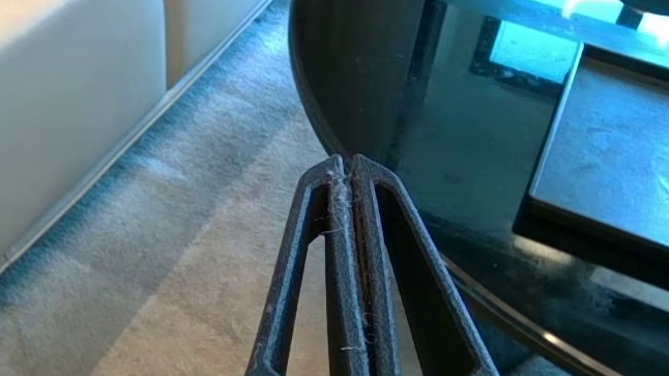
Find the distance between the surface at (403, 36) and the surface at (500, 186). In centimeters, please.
22.0
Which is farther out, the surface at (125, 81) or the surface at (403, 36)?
surface at (125, 81)
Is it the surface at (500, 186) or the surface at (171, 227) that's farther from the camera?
surface at (171, 227)
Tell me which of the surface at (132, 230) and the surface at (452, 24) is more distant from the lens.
surface at (132, 230)
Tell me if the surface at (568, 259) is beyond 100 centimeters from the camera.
no
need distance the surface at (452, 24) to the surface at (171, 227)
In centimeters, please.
56.6
